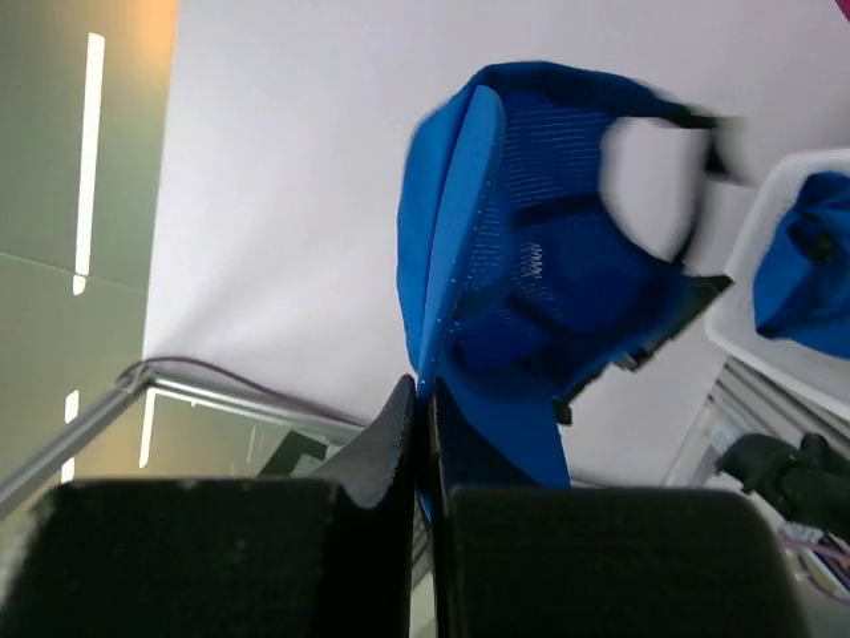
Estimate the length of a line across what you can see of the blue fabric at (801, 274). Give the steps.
Actual span ~ 19.8 cm
Edge pixels: (801, 188), (801, 343)
Span in the image = 343 - 188 = 155 px
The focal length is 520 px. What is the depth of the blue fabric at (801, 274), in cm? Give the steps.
Distance from the camera = focal length * actual span / span in the image = 520 * 19.8 / 155 = 66.4 cm
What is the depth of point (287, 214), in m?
0.761
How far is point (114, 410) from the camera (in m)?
0.739
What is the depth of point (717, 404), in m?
0.834
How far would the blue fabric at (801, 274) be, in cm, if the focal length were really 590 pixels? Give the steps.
Distance from the camera = focal length * actual span / span in the image = 590 * 19.8 / 155 = 75.4 cm
